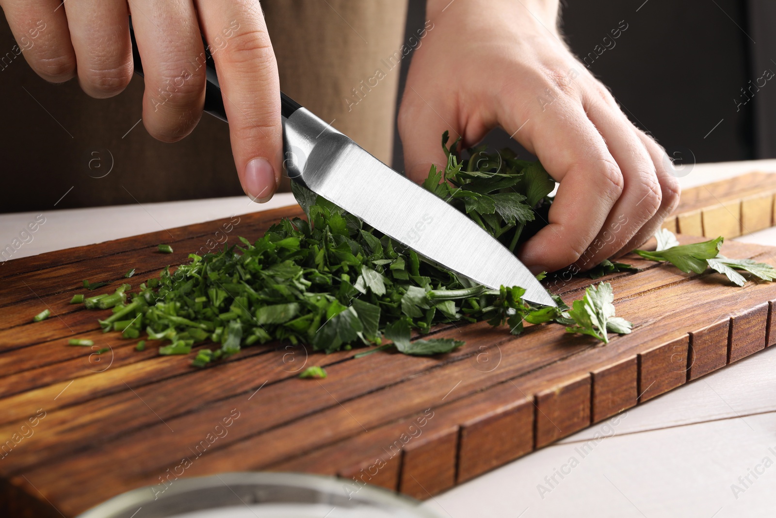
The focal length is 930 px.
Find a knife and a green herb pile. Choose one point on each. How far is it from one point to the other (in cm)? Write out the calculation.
Knife: at (384, 195), depth ≈ 30.1 cm
Green herb pile: at (351, 278), depth ≈ 28.7 cm
Offset in the image plane ≈ 2.8 cm
Depth offset = 30.1 - 28.7 = 1.4 cm
Distance = √(offset in the image plane² + depth offset²) = √(2.8² + 1.4²) = 3.1 cm
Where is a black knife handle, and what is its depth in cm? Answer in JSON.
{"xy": [212, 85], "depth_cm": 30.3}
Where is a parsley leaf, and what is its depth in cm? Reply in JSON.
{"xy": [687, 255], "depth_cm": 34.2}
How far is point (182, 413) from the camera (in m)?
0.239
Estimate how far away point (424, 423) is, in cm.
23.5
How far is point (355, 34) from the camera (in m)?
0.489
